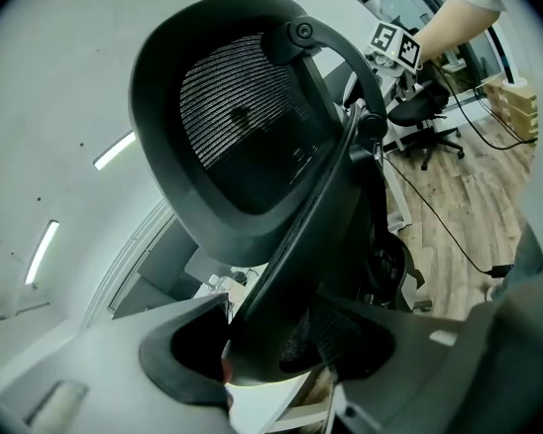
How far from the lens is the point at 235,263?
0.106 meters

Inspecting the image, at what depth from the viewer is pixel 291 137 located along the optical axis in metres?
0.127

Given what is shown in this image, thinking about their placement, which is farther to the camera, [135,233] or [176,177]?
[135,233]

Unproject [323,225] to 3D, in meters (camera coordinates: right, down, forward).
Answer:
(0.039, 0.006, 0.109)

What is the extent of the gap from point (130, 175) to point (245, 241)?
11.197 ft

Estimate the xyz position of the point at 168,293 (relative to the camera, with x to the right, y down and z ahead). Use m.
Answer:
(-0.609, 0.452, 0.716)

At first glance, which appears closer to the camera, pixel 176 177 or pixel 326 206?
pixel 176 177

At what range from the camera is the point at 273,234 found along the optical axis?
0.352 feet

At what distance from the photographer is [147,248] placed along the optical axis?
244.0 centimetres

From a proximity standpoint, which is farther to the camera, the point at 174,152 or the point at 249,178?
the point at 249,178

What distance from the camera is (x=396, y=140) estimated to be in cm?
130.3

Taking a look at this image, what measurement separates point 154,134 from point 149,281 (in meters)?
0.959

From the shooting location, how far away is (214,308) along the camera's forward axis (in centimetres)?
7.6

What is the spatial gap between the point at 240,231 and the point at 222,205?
0.021m

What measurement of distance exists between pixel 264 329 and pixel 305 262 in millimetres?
55

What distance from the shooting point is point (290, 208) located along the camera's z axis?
0.114m

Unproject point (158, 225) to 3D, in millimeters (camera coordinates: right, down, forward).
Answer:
(-2232, 146, 2514)

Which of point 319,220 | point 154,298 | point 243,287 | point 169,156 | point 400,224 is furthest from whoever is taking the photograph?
point 400,224

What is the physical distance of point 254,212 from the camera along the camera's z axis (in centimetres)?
10.8

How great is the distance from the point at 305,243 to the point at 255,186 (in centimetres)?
5.5

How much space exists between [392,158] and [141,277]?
261.7 centimetres

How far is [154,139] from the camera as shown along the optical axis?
72 millimetres

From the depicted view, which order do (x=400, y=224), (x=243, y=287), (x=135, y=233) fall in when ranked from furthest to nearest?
1. (x=135, y=233)
2. (x=400, y=224)
3. (x=243, y=287)
